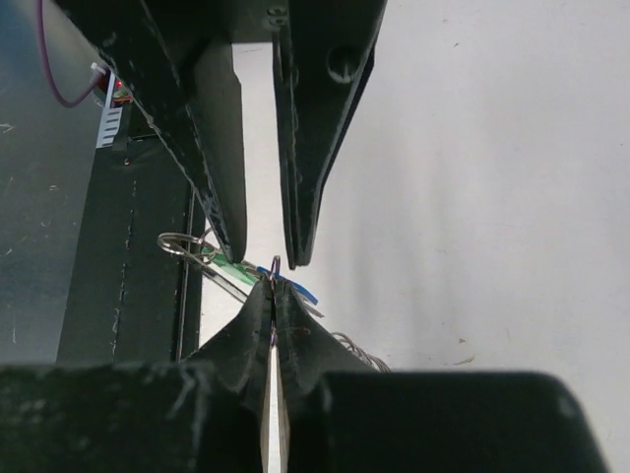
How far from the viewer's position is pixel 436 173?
16.29 inches

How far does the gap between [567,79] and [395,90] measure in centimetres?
15.9

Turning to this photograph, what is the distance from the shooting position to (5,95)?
56.0 centimetres

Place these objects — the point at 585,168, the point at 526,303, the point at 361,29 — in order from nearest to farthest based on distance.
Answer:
the point at 361,29 < the point at 526,303 < the point at 585,168

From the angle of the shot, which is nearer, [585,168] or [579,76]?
[585,168]

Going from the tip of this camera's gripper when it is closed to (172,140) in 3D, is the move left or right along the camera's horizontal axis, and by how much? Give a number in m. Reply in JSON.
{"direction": "left", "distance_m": 0.025}

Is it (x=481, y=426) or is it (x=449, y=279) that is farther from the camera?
(x=449, y=279)

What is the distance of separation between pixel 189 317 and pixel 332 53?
14.14 inches

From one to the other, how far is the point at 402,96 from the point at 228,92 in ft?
1.140

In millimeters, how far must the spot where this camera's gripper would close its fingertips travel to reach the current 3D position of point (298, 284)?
249

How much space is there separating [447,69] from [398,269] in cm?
22.1

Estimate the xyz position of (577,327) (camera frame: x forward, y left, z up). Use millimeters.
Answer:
(350, -205, -72)

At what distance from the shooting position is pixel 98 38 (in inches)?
3.57

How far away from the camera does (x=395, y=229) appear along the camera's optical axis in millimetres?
401

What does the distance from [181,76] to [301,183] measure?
4.3 cm

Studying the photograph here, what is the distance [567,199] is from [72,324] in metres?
0.489

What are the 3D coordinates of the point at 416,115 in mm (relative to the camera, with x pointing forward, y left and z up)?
(438, -101, 121)

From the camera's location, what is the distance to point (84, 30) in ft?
0.292

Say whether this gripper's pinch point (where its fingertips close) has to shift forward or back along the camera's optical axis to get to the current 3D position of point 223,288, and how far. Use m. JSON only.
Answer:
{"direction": "forward", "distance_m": 0.260}

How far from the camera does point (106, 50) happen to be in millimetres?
93

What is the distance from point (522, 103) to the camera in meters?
0.425

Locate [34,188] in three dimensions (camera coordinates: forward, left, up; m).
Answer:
(0.493, 0.345, 0.059)

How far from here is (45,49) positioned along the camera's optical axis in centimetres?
56.2

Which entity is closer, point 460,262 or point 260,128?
point 460,262

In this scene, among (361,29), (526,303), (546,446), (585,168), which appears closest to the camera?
(546,446)

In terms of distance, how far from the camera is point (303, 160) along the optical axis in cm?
11.5

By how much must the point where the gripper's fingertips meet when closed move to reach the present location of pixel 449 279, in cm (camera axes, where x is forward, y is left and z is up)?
(22.9, -12.9, -1.8)
